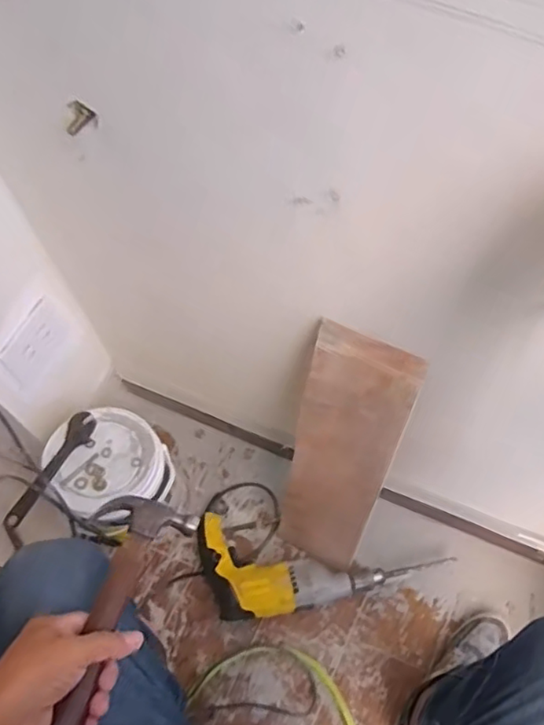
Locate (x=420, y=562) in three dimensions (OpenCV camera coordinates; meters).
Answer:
(0.257, 0.345, 0.984)

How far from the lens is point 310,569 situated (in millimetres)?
958

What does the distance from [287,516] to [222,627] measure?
22.2 centimetres

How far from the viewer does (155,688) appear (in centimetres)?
54.1

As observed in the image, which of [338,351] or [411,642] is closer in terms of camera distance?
[338,351]

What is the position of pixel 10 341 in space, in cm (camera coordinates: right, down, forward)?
(-33.9, -1.6, 88.3)

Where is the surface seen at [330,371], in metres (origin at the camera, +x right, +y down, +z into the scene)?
(0.074, 0.016, 0.754)

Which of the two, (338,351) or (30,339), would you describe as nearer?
(338,351)

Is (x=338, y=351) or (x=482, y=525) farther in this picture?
(x=482, y=525)

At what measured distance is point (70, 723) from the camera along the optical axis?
469 mm

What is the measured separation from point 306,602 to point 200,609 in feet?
0.62

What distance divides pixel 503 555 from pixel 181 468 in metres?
0.59

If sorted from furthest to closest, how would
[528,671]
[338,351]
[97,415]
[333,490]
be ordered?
[97,415]
[333,490]
[338,351]
[528,671]

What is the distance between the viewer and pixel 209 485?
3.650 feet

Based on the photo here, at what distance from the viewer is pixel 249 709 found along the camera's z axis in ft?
2.96

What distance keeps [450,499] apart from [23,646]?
673 millimetres

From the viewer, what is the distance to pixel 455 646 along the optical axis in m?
0.90

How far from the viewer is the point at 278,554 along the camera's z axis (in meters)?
1.03

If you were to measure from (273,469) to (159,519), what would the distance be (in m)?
0.51

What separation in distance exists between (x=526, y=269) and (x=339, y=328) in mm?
251

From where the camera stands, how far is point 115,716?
507 mm

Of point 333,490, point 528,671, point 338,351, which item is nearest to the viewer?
point 528,671

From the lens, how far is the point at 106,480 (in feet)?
3.01
